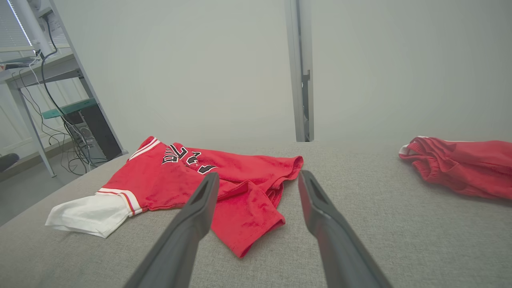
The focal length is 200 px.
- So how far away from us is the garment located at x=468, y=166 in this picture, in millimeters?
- 229mm
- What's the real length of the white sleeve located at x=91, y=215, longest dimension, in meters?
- 0.112m
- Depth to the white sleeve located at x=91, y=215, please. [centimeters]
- 30.3cm
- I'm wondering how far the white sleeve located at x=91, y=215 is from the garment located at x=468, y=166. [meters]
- 0.528m
